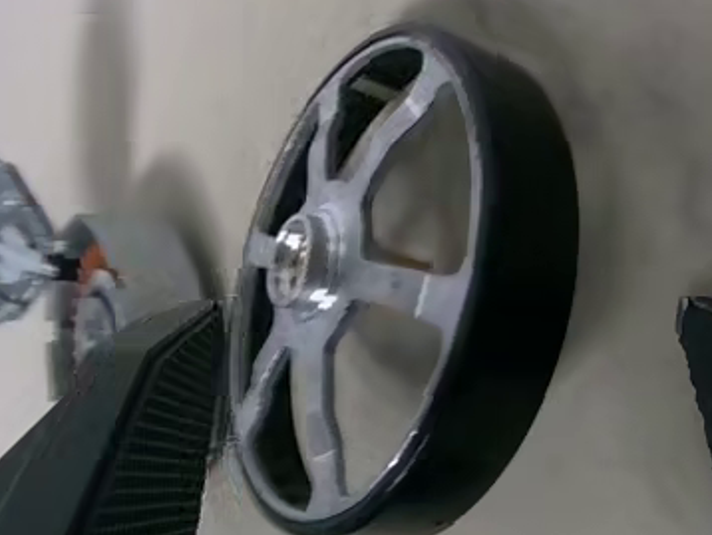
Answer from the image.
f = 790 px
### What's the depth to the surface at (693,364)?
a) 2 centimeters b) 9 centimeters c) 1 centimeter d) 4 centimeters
b) 9 centimeters

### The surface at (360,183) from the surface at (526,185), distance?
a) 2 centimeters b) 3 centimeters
b) 3 centimeters

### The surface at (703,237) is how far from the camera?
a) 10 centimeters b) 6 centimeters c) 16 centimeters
a) 10 centimeters

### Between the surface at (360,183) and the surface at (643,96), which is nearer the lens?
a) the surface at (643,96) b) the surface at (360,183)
a) the surface at (643,96)

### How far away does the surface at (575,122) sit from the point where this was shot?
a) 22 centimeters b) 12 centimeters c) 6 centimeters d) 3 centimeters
b) 12 centimeters

